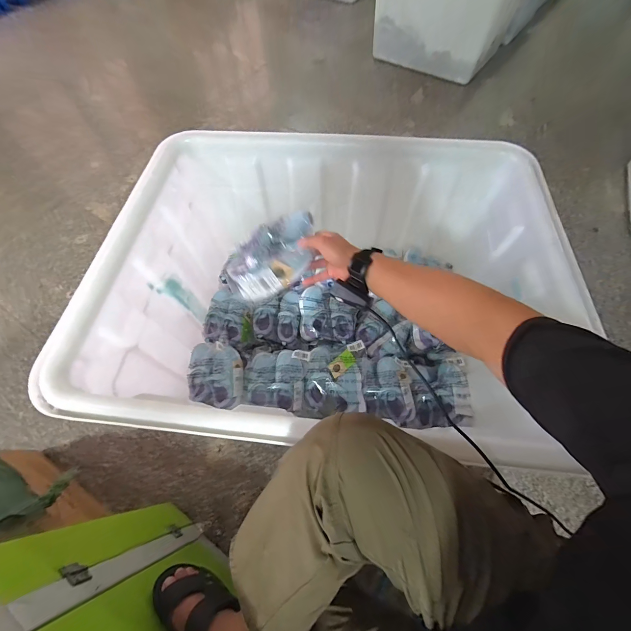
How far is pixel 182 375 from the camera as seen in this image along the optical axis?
83.7cm

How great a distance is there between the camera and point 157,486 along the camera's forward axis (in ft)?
3.304

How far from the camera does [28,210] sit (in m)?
1.640

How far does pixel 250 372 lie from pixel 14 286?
1.424m

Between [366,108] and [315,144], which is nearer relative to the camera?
[315,144]

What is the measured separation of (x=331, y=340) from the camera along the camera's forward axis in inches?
36.80

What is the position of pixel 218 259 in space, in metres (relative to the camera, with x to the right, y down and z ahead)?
(-0.340, -0.196, 1.014)

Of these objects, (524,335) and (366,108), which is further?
(366,108)

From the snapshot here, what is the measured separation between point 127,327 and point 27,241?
1.471 metres

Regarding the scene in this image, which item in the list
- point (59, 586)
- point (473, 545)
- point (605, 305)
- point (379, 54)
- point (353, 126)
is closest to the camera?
point (473, 545)

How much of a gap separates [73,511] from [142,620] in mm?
564

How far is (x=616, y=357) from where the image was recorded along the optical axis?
242 millimetres

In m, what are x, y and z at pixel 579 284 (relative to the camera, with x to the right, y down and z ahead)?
(0.502, -0.058, 0.554)

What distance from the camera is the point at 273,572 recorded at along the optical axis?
38.8cm

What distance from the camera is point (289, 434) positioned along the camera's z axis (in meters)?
0.443

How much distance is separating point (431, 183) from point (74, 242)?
1.688 m

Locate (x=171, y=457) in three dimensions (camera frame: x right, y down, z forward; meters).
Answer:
(-0.522, 0.516, 1.058)

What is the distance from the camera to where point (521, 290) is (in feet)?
2.048

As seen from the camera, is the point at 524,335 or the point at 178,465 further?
the point at 178,465

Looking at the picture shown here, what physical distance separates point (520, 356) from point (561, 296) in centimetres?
39.8

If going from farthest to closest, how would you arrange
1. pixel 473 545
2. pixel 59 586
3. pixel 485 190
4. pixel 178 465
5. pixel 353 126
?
pixel 353 126
pixel 178 465
pixel 485 190
pixel 59 586
pixel 473 545

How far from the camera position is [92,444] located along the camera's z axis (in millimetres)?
1093

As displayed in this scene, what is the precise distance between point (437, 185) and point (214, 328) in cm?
78.1
